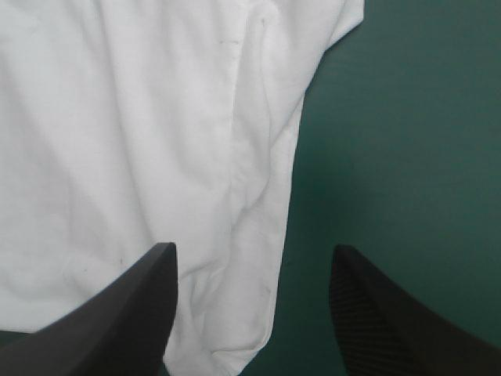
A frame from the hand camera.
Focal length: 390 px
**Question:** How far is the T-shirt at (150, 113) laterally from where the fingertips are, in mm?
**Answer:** left 60 millimetres

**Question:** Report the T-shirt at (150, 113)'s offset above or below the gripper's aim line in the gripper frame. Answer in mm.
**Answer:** up 24 millimetres

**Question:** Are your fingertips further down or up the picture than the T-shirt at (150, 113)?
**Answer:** down

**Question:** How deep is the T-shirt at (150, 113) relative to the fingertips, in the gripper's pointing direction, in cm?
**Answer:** roughly 12.1 centimetres

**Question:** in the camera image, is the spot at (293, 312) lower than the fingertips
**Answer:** yes

